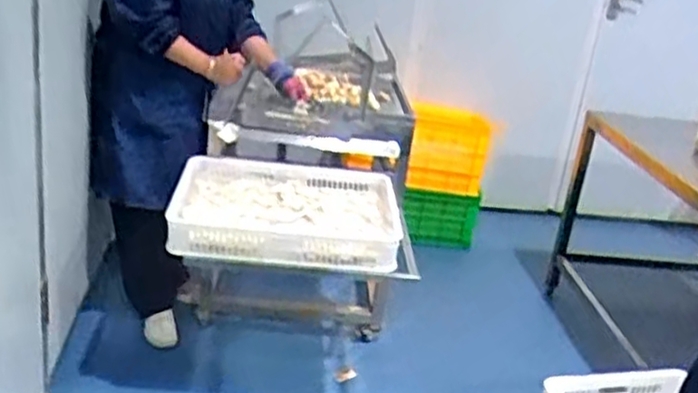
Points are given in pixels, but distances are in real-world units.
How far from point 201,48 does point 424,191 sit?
122.4cm

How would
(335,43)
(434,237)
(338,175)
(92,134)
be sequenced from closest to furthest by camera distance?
(92,134)
(338,175)
(335,43)
(434,237)

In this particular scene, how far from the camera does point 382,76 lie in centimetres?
240.7

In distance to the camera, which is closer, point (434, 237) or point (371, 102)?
point (371, 102)

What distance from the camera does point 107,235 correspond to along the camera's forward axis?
218.6 centimetres

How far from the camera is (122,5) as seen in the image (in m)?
1.722

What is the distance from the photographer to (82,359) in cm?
208.6

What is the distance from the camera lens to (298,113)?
2.044 metres

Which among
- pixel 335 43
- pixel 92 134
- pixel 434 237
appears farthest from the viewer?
pixel 434 237

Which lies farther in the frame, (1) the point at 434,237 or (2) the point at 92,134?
(1) the point at 434,237

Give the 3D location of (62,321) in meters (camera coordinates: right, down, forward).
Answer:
(-0.874, 0.382, 2.191)

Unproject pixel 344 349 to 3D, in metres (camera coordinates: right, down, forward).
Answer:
(-0.016, 0.487, 2.280)

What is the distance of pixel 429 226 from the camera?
9.496 feet

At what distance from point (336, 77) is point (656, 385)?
124.4 cm

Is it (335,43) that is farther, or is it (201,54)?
(335,43)

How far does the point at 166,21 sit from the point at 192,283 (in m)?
0.969

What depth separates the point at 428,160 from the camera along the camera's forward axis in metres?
2.768

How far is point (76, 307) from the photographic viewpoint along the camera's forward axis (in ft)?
7.344

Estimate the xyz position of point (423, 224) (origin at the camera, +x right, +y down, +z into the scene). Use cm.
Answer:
(30.0, 11.1, 288.9)

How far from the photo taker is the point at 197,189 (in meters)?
1.947

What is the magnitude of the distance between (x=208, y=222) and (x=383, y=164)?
22.88 inches

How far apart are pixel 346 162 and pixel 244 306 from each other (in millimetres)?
599

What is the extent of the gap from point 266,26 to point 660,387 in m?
1.439
